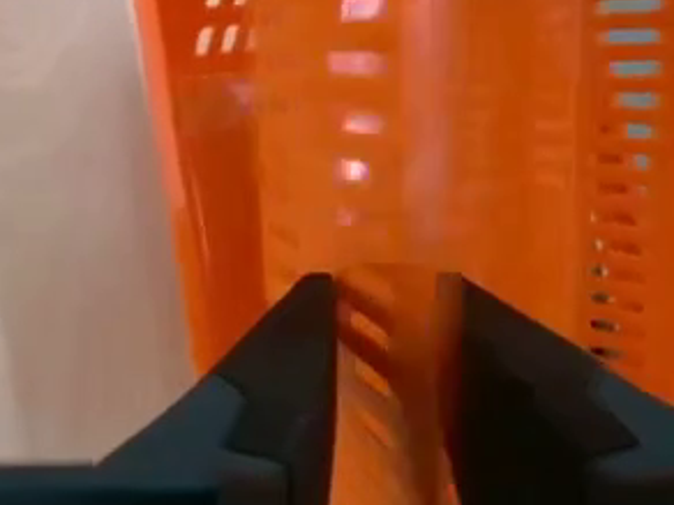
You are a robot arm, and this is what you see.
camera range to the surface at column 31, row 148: 18.6 cm
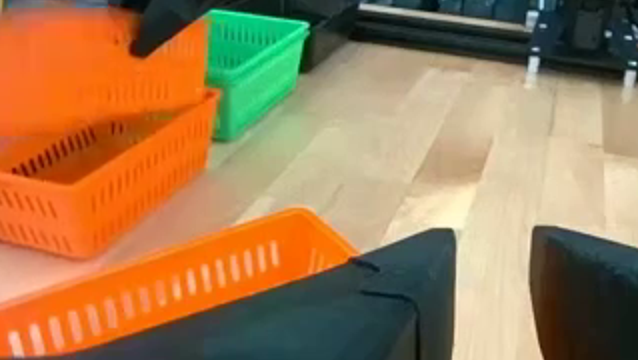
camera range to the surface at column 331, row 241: 37.0 cm
